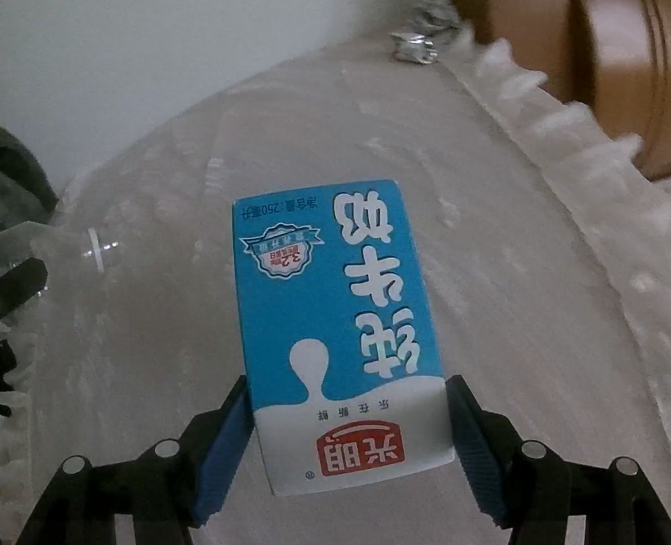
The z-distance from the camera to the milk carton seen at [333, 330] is 10.7 centimeters.
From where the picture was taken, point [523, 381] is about 16.6 centimeters away.
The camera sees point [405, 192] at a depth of 25.8 centimeters.
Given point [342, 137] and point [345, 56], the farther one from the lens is point [345, 56].
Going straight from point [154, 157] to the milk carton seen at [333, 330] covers 43.9 centimeters.
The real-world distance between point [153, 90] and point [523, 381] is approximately 52.7 centimeters.
